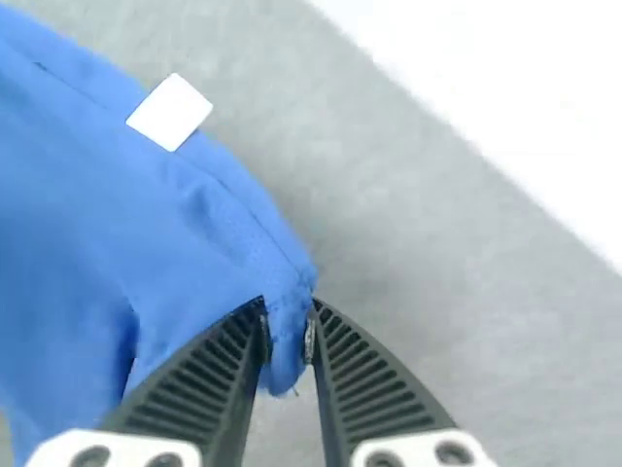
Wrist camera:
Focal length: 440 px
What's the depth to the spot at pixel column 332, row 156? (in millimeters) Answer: Approximately 412 millimeters.
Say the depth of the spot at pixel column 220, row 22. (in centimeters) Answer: I'd estimate 40 centimeters.
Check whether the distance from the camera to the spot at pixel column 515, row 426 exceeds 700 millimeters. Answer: Nope.
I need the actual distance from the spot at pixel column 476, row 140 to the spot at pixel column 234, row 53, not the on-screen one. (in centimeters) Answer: Close to 27 centimeters.
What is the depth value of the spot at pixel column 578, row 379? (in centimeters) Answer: I'd estimate 46 centimeters.
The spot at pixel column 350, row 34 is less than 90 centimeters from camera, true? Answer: Yep.
